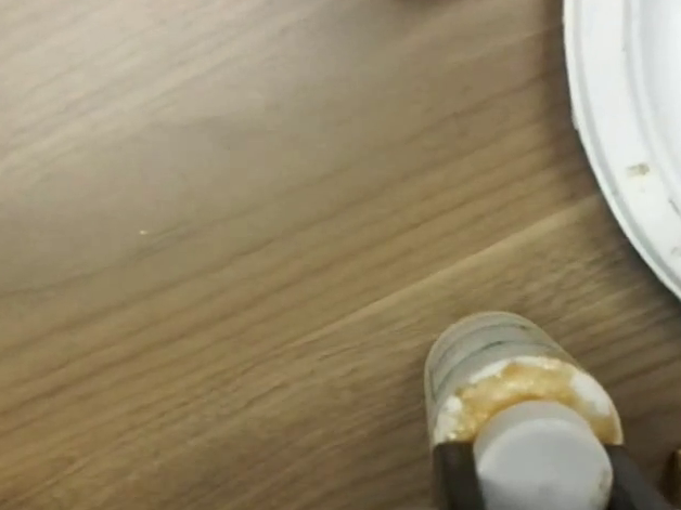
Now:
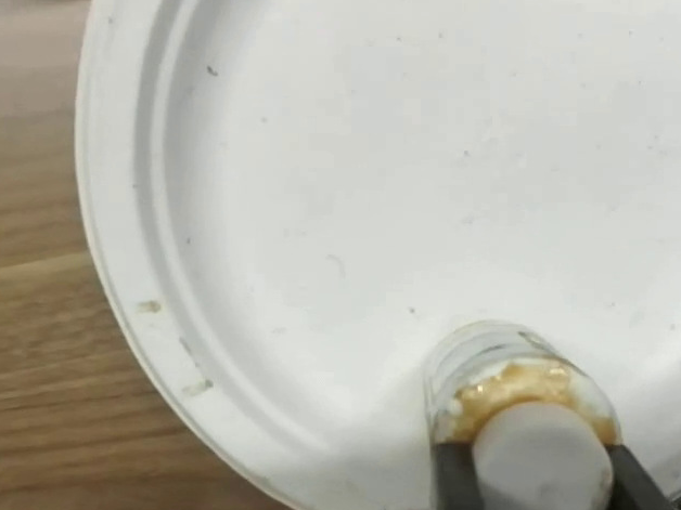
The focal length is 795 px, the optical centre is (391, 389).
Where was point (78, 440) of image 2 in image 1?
hidden
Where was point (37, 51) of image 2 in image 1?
[478, 41]
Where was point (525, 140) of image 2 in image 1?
out of view
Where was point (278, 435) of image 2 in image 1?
out of view
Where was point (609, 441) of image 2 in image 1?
on the gripper
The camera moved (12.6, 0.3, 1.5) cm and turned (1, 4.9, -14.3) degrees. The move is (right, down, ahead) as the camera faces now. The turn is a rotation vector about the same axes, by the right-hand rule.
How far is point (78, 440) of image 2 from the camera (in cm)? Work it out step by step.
Same point in image 1: hidden, so can't triangulate
Depth: about 24.6 cm
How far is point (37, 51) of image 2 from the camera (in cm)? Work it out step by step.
Same point in image 1: (478, 41)
Lens distortion: small
With the camera's turn undone = (478, 41) rotated by (-1, -4.9, 14.3) degrees = (490, 84)
Parallax in x = 490 - 37 = 453 px
Pixels from centre = 490 - 391 = 99 px
Depth = (focal length * move right - pixels from centre * move ahead) / parallax = (795 * 12.6 - 99 * 1.5) / 453 = (10017 - 148.5) / 453 = 9868.5 / 453 = 21.8 cm
